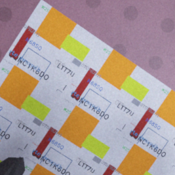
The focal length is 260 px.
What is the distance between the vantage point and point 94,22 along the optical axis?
218mm

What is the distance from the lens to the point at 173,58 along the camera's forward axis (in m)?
0.215

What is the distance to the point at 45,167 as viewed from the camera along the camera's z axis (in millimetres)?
224

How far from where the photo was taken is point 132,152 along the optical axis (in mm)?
219

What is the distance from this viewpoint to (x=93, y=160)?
221 mm

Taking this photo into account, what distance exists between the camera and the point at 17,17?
222 mm

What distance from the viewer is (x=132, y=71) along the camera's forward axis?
0.216 meters
